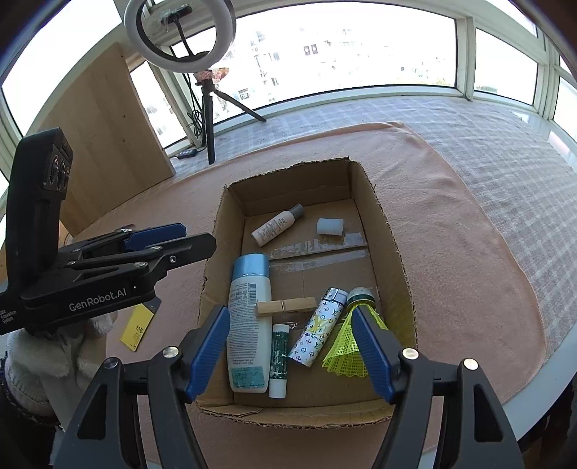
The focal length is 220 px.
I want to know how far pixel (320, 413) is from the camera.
14.7 cm from the camera.
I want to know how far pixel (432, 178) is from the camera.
27.8 cm from the camera.
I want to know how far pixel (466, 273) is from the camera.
19.6 cm from the camera.
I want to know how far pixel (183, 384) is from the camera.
6.1 cm from the camera.
